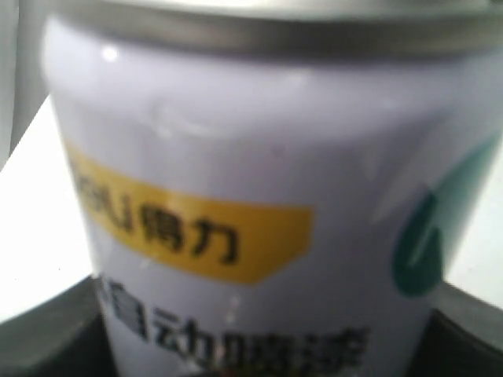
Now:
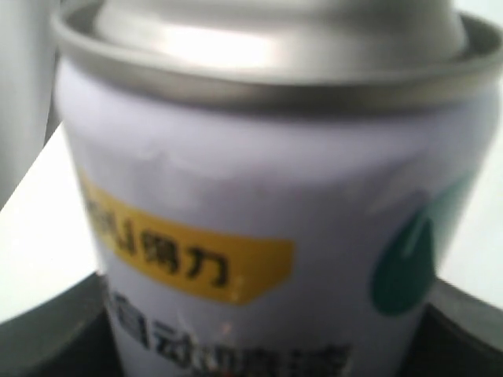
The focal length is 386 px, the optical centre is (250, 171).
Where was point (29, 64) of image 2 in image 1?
out of view
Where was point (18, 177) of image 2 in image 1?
out of view
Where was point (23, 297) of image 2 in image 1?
out of view
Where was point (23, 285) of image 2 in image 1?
out of view
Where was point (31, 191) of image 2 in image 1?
out of view
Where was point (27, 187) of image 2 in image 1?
out of view
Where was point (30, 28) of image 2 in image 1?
out of view
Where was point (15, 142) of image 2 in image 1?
out of view
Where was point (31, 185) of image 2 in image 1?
out of view
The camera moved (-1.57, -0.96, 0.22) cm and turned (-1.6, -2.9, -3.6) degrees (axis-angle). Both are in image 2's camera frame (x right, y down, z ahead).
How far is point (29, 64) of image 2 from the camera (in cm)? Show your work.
In image 1: out of view, so can't triangulate
Depth ≈ 64.9 cm
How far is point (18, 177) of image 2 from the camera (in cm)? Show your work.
In image 1: out of view, so can't triangulate
Depth ≈ 73.0 cm
